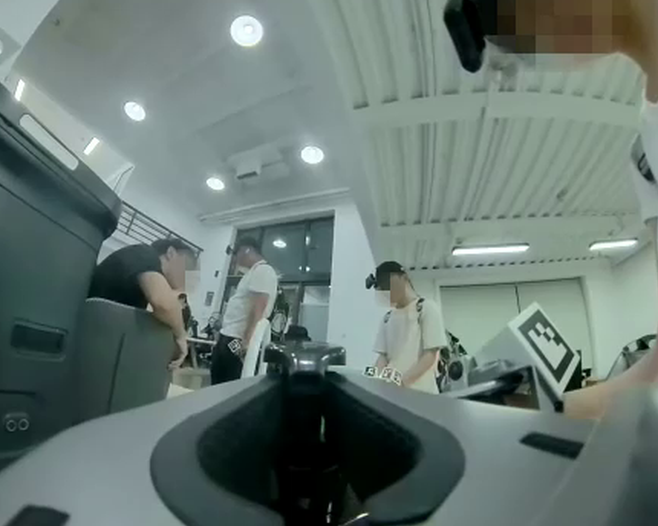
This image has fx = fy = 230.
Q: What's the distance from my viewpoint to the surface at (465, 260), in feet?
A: 13.8
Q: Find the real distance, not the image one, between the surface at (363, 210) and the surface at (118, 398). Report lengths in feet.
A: 8.4
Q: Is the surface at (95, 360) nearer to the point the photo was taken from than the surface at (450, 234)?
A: Yes
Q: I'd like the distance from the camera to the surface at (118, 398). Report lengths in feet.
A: 1.5
